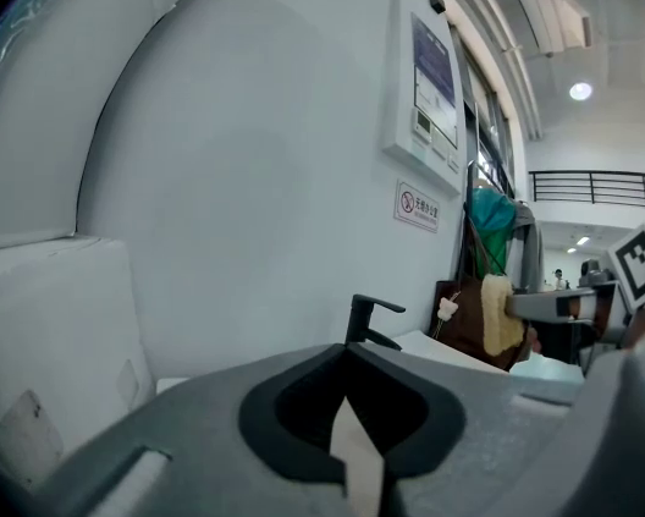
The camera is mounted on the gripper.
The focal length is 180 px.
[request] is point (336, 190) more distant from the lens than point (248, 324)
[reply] yes
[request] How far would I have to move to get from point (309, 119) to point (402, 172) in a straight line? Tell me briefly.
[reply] approx 30.8cm
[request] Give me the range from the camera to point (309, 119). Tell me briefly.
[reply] Roughly 33.4cm from the viewpoint.
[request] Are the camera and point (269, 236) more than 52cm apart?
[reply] no
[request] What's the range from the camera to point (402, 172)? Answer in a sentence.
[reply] That's 48.5cm.
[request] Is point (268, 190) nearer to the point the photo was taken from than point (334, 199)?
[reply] yes
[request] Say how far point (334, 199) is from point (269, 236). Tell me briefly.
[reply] approx 15.9cm
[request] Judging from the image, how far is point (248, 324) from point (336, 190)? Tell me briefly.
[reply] Somewhere around 32.7cm.
